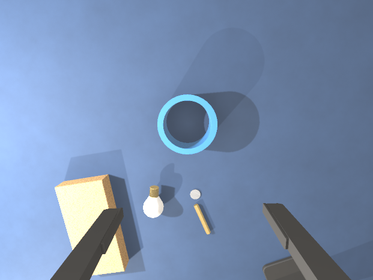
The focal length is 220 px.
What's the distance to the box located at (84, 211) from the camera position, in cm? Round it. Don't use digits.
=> forty centimetres
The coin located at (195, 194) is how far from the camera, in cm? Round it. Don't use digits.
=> forty-two centimetres
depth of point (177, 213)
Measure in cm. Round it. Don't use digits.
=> forty-three centimetres
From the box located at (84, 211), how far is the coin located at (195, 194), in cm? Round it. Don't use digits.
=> twenty centimetres
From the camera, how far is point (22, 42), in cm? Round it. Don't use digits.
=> thirty-eight centimetres
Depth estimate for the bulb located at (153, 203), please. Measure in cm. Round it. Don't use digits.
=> thirty-nine centimetres
